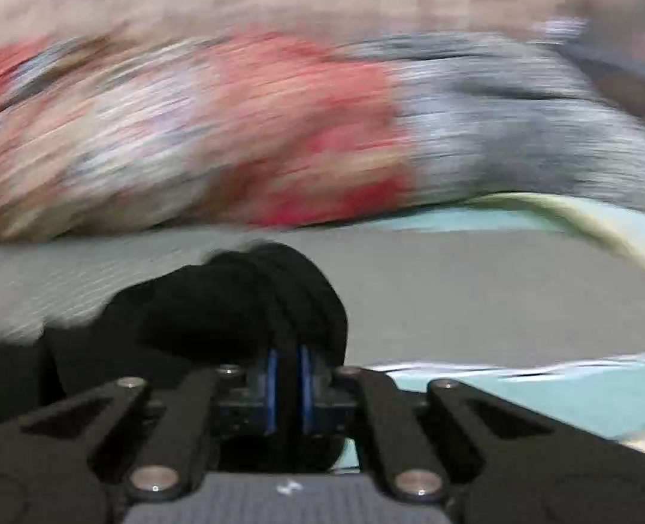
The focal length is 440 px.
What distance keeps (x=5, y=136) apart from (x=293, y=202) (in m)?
0.399

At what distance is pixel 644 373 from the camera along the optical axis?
0.957 feet

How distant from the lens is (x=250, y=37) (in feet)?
2.278

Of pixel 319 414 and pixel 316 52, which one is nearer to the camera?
pixel 319 414

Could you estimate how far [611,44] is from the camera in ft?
2.665

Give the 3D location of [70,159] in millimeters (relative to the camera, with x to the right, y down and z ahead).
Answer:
(-281, -114, 436)

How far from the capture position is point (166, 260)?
1.416ft

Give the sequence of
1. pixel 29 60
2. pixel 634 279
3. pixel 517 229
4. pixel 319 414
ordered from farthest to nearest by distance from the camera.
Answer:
pixel 29 60, pixel 517 229, pixel 634 279, pixel 319 414

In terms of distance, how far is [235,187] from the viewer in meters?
0.474

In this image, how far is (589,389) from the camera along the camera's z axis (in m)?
0.287

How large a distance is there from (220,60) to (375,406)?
0.565m

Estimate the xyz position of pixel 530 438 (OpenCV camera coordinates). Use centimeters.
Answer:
(3.5, 2.9, 6.5)

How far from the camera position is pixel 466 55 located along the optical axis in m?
0.568

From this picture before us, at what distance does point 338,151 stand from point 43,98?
1.605 ft

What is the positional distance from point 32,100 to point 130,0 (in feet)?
1.630

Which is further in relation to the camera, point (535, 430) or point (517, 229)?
point (517, 229)

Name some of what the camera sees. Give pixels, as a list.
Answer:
- black pants [247, 302]

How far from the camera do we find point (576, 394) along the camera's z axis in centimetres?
28.5
